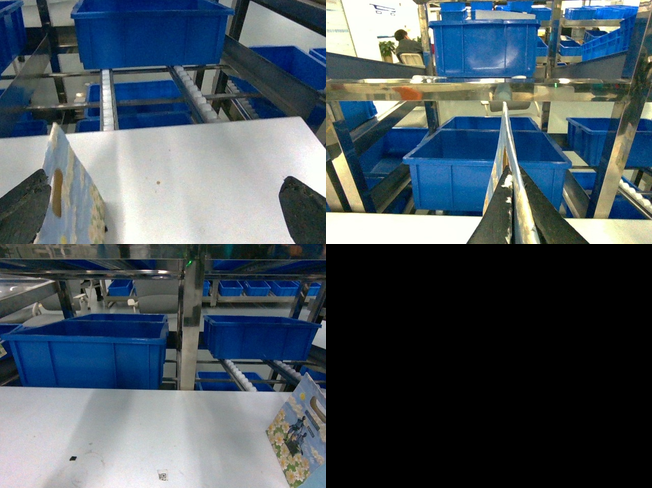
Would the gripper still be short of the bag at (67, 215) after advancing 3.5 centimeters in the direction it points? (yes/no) Yes
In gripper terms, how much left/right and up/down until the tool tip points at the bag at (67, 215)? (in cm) 7.1 centimeters left, 11.8 centimeters down
